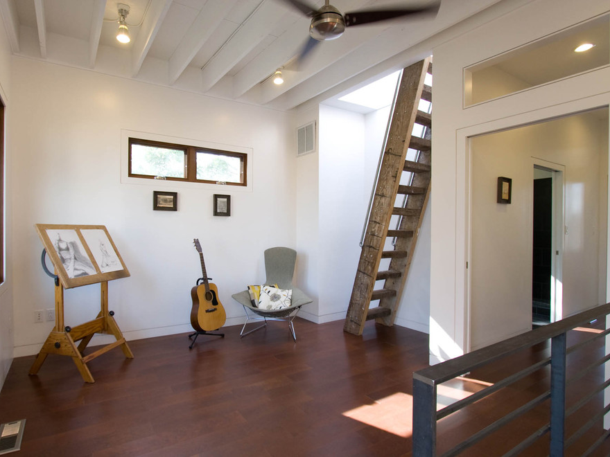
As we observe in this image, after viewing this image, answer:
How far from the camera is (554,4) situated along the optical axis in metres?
2.54

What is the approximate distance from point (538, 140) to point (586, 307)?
103 inches

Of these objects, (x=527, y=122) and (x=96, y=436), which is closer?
(x=96, y=436)

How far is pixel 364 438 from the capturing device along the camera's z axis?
2.21 m

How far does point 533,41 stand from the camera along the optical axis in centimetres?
265

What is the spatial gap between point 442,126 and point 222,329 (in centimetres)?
336

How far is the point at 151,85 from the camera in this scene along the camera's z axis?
4181 millimetres

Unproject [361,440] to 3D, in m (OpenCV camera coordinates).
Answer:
(0.34, 1.27, 2.19)

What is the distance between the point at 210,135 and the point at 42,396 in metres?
3.17

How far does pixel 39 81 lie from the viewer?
3559mm

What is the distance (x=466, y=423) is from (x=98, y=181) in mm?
3988

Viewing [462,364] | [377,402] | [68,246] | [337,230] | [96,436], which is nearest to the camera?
[462,364]

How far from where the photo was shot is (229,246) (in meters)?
4.67

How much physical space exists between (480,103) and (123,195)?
11.9 ft

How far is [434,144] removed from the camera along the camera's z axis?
3291mm

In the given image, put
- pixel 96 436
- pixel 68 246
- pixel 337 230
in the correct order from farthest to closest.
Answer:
1. pixel 337 230
2. pixel 68 246
3. pixel 96 436

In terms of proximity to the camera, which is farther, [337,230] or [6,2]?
[337,230]

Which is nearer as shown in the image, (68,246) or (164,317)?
(68,246)

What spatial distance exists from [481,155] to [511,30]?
3.80 feet

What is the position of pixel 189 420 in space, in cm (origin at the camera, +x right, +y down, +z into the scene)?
(-76, 127, 239)

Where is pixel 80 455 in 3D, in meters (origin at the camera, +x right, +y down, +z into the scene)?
(-1.25, 1.27, 2.01)

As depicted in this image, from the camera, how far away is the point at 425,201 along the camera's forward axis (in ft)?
14.9

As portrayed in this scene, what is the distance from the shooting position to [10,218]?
3.30 m
